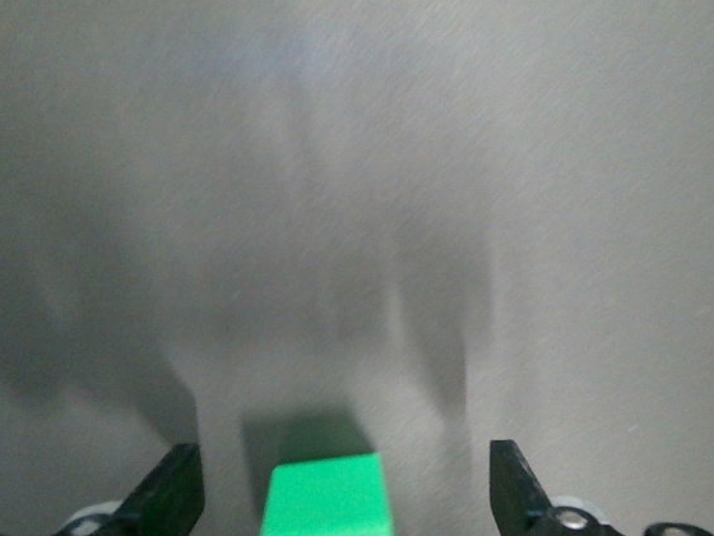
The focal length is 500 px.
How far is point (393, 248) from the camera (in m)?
0.157
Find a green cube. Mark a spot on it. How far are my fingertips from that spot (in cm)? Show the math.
Where the fingertips would meet: pixel (347, 474), depth ≈ 16.4 cm
Green cube: pixel (328, 534), depth ≈ 13.3 cm
Forward = object depth - fingertip depth = 13.3 - 16.4 = -3.1 cm
Right of the fingertips ≈ -0.3 cm
Down from the fingertips ≈ 0.4 cm
Total distance = sqrt(forward^2 + right^2 + down^2) = sqrt((-3.1)^2 + (-0.3)^2 + 0.4^2) = 3.1 cm
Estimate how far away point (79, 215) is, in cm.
14.5
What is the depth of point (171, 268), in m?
0.151
